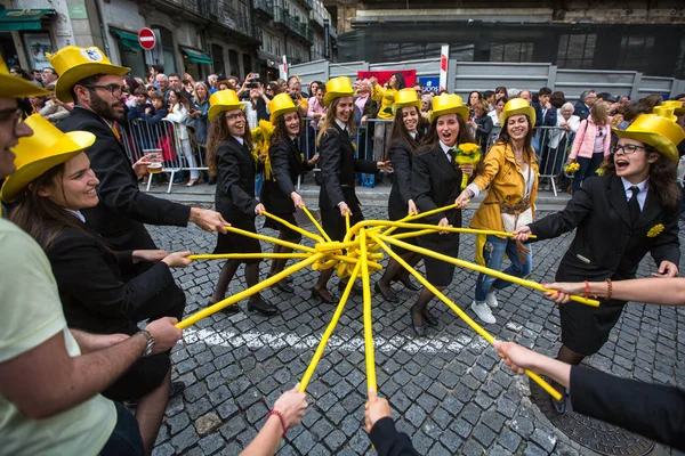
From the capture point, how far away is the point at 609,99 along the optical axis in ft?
30.7

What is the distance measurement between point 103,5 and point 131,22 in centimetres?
199

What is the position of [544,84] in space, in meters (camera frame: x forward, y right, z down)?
(12.45, 7.01, -4.99)

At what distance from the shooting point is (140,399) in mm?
2135

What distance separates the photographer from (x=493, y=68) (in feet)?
40.4

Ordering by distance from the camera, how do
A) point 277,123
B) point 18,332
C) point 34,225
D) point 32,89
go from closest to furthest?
point 18,332, point 32,89, point 34,225, point 277,123

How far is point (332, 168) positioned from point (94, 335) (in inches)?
106

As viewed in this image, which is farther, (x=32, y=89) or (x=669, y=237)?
(x=669, y=237)

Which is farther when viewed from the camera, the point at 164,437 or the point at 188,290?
the point at 188,290

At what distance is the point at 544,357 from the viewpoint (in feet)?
5.20

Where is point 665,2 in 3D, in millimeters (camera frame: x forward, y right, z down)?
(20547, 18515, -12944)

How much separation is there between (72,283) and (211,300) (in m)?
2.44

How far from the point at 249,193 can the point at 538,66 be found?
493 inches

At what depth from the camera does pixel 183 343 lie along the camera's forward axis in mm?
3613

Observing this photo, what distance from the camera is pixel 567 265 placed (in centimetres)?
289

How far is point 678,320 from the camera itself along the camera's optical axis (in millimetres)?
4125

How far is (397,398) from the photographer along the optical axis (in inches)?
117

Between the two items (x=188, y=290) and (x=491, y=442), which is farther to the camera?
(x=188, y=290)

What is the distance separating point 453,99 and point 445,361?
8.25 feet

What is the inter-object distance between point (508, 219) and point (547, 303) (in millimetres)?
1496

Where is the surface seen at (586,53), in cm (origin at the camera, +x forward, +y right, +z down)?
(1669, 1136, -817)

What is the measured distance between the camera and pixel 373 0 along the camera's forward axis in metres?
21.4

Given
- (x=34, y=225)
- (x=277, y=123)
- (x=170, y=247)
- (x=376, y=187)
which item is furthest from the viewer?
(x=376, y=187)
